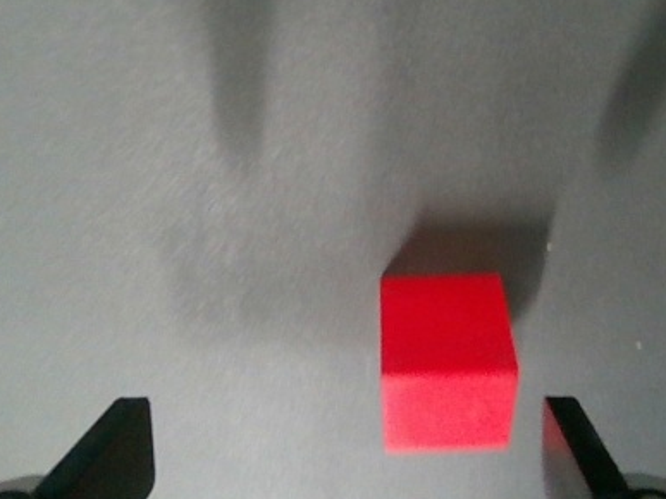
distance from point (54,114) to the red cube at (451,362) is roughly 11.7 centimeters
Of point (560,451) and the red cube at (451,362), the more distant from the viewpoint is the red cube at (451,362).
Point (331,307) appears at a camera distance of 20.8 centimeters.
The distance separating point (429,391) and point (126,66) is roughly 10.9 centimeters.
